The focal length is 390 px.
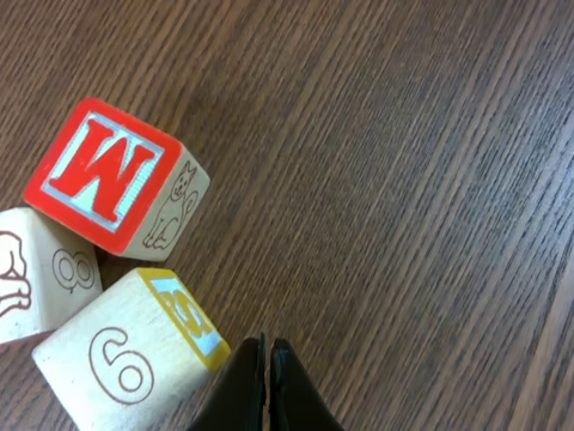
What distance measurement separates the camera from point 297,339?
11.1 cm

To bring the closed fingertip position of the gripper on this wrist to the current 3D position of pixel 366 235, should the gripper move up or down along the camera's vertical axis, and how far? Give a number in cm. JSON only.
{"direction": "up", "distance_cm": 2.9}

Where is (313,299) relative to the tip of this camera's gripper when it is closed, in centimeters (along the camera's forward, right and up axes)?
(1.8, 1.3, 1.0)

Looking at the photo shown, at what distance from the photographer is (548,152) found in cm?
11.8

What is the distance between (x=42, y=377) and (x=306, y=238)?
89 millimetres

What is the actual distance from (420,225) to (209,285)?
64 mm

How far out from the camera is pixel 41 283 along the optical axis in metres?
0.086

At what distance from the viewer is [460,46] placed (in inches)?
4.90

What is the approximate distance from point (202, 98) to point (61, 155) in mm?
49

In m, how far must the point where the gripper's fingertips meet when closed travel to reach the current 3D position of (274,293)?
0.022

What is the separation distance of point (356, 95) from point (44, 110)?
0.339 ft

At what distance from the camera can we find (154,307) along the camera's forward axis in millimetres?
84

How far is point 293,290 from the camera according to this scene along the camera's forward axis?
114mm

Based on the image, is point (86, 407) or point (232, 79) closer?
point (86, 407)

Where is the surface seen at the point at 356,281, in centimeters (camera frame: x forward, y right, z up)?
(11.3, 2.0, -1.9)

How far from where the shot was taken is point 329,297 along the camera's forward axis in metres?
0.113

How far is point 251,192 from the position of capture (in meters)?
0.119

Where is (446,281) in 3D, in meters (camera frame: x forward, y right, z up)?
(0.113, 0.045, -0.019)

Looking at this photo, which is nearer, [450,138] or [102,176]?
[102,176]

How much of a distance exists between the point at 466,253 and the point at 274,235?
5.6cm

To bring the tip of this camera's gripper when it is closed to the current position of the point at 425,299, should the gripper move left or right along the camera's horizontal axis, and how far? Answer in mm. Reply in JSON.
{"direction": "right", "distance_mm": 44}

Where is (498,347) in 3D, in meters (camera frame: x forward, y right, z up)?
(0.110, 0.058, -0.037)

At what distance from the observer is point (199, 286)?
0.375 ft

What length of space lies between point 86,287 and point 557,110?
147 millimetres

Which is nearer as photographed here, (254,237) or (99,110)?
(99,110)
